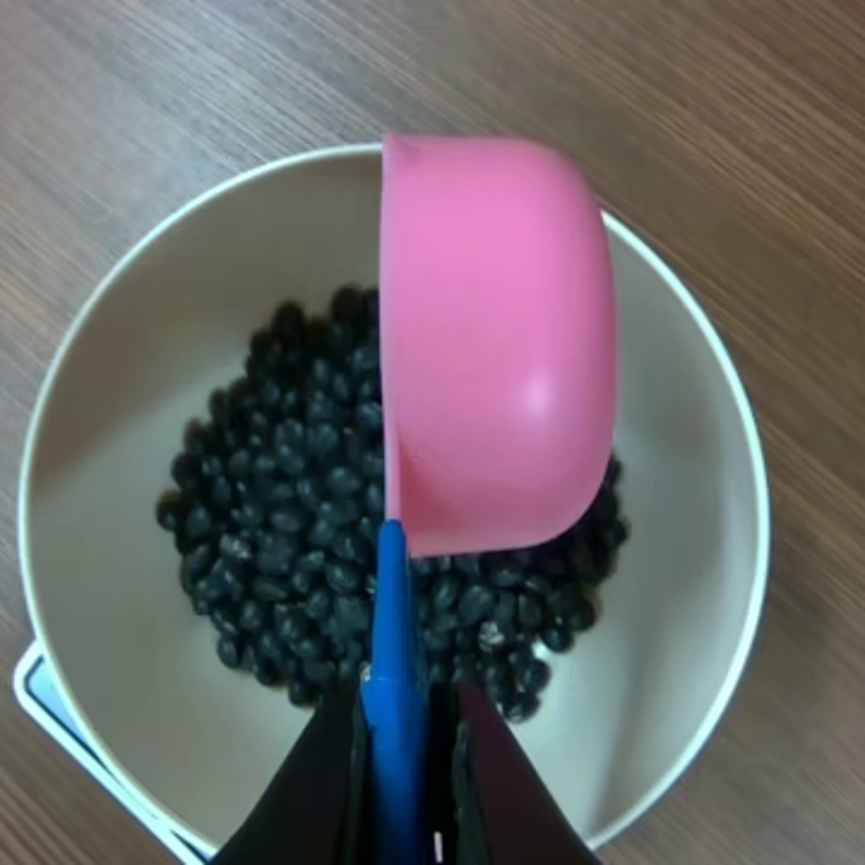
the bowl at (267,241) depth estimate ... 20.0 cm
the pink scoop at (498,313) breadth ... 3.3 cm
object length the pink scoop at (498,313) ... 6.3 cm
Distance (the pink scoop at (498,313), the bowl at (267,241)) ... 11.1 cm
